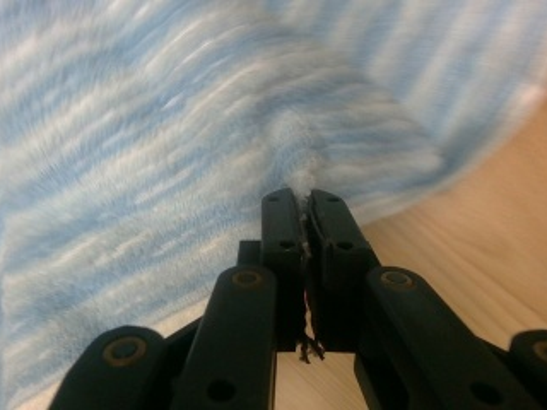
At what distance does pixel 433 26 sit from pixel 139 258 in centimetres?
14.5

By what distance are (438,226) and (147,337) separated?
0.13 m

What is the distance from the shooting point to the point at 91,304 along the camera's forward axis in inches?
5.42

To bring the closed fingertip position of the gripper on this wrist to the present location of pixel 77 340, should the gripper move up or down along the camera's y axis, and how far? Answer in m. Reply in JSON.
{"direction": "down", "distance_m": 0.044}

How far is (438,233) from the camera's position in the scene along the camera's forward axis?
0.15 meters

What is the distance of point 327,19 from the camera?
13.6cm

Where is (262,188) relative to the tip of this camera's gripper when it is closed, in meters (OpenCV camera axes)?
(-0.009, -0.014, 0.021)

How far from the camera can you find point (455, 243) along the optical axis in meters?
0.15

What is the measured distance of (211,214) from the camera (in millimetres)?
131

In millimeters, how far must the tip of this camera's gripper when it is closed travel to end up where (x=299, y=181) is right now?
26

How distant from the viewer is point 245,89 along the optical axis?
0.426 feet

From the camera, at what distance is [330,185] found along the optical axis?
0.14 m

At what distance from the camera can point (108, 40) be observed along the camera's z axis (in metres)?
0.14

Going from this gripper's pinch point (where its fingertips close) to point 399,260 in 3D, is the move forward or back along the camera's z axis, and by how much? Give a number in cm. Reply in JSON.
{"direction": "forward", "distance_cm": 4.1}

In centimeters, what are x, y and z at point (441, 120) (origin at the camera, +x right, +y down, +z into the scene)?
(6.7, -3.4, 14.9)

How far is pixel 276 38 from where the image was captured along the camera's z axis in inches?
5.23

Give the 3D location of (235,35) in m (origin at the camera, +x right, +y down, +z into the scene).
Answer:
(-0.014, -0.060, 0.130)

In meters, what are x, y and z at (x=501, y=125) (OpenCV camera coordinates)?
(0.092, -0.032, 0.152)

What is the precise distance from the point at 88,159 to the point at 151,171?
1.01 inches

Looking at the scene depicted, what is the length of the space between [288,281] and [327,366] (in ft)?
0.30

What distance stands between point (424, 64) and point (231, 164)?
87 millimetres

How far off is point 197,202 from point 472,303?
0.12 meters
